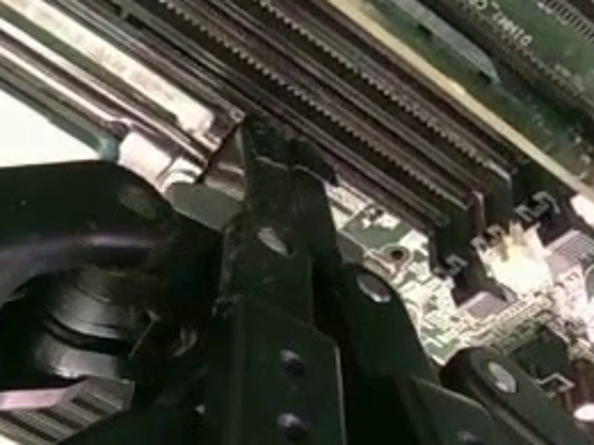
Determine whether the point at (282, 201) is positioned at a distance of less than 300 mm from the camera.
Yes
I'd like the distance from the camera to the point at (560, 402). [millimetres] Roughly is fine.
It's about 198 mm away.
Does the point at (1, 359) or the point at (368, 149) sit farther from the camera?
The point at (368, 149), it's more distant.
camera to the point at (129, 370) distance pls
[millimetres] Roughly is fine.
109 mm from the camera.
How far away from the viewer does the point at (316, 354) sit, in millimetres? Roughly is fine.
Looks like 95 mm.
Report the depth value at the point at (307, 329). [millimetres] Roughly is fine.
Roughly 99 mm from the viewpoint.
